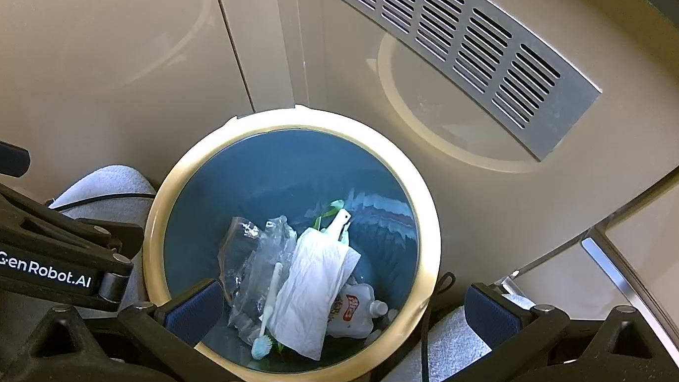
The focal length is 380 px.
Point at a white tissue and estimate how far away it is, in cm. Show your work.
Position in the image: (322, 267)
Edge pixels: (290, 347), (333, 238)
Span in pixels = √((333 − 290)² + (347 − 238)²) = 117 px
Real span ≈ 14.1 cm
Distance = focal length × real span ÷ span in pixels = 380 × 14.1 ÷ 117 = 45.8 cm
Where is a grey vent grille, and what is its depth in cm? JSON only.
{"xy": [476, 44], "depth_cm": 22.6}
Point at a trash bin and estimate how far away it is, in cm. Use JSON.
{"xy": [267, 166], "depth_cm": 45.6}
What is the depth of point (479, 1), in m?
0.20
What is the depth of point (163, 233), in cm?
34.8
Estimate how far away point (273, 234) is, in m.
0.52
